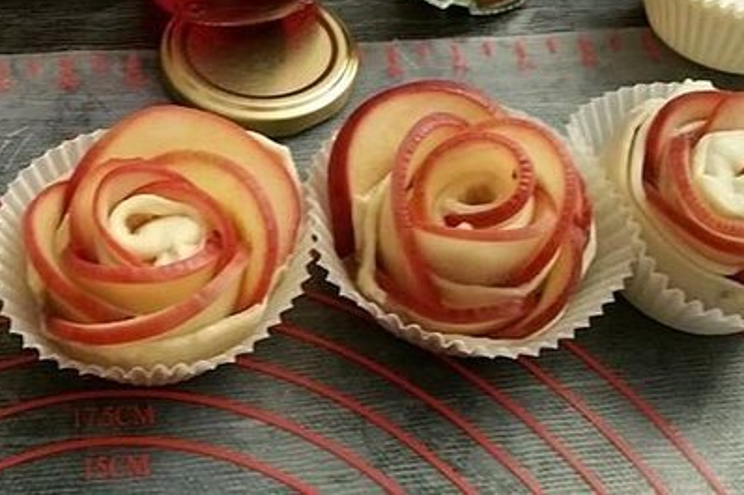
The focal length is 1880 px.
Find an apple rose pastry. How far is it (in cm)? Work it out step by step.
Pixel: (163, 240)
Opposite edges: (40, 322), (286, 154)
Size in the image = √((286 − 40)² + (322 − 154)²) = 298 px
Physical size ≈ 7.7 cm
Depth = focal length × physical size ÷ size in the image = 1880 × 7.7 ÷ 298 = 48.6 cm
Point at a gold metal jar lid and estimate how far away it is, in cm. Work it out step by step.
Pixel: (262, 70)
Opposite edges: (161, 66), (356, 73)
Size in the image = √((356 − 161)² + (73 − 66)²) = 195 px
Physical size ≈ 6.1 cm
Depth = focal length × physical size ÷ size in the image = 1880 × 6.1 ÷ 195 = 58.8 cm
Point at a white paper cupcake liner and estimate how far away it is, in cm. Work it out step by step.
Pixel: (496, 348)
Opposite edges: (320, 266), (627, 273)
Size in the image = √((627 − 320)² + (273 − 266)²) = 307 px
Physical size ≈ 8.3 cm
Depth = focal length × physical size ÷ size in the image = 1880 × 8.3 ÷ 307 = 50.8 cm
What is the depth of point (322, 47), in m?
0.60
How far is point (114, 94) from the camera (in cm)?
59.5
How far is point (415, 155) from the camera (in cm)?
49.9
